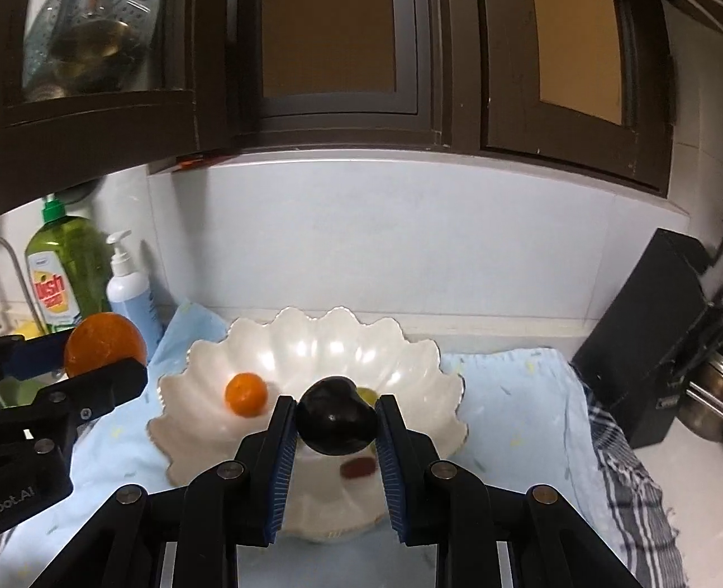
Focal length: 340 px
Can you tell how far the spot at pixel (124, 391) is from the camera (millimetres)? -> 113 millimetres
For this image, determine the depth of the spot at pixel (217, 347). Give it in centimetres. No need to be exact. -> 36 centimetres
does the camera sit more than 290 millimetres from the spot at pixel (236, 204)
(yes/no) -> Yes
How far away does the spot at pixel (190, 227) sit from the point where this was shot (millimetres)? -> 385 millimetres
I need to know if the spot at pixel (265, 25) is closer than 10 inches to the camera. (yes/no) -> No
